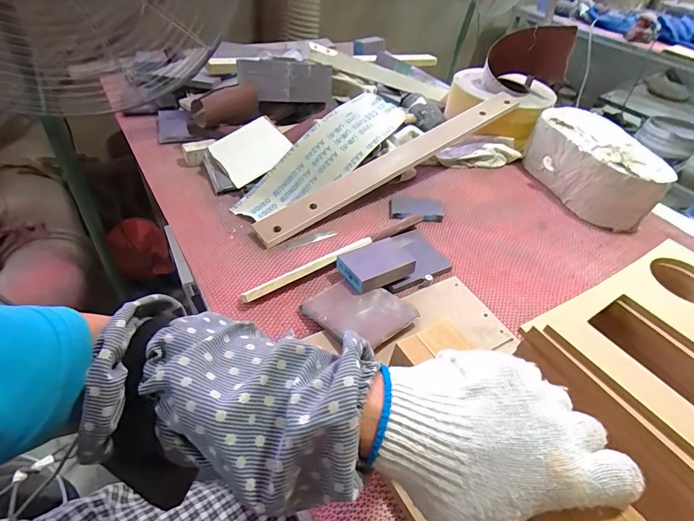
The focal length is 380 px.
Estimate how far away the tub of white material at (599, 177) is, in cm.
79.2
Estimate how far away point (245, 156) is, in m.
0.812
